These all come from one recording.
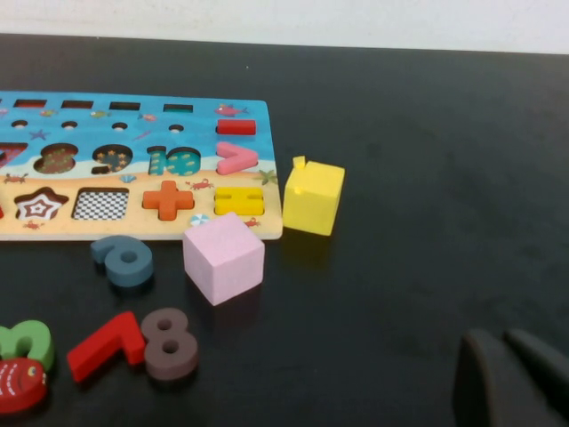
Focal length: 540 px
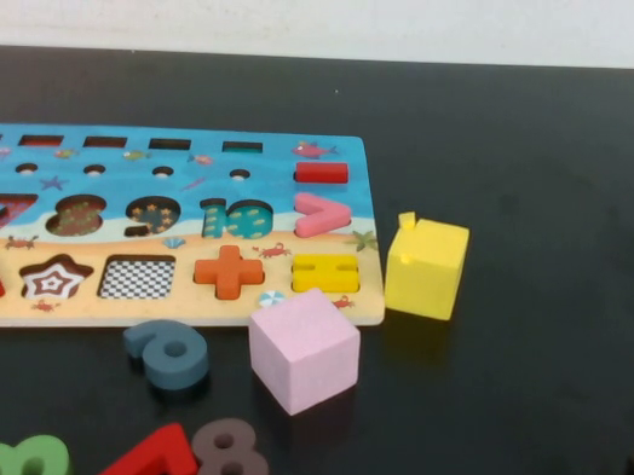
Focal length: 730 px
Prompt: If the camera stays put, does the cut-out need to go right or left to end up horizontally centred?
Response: right

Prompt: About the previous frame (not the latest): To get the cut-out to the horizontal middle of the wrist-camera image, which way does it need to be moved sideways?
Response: right

